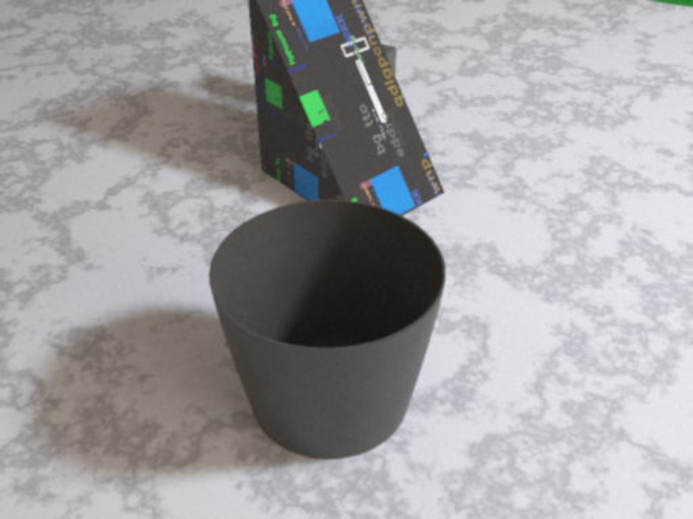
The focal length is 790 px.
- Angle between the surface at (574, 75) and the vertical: 90 deg
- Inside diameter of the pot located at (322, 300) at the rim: 10.8 centimetres
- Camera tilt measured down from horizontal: 39 deg
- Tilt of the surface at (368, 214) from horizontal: 84 deg
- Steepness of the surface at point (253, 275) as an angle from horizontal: 82 deg
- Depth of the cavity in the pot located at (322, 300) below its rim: 8.8 centimetres
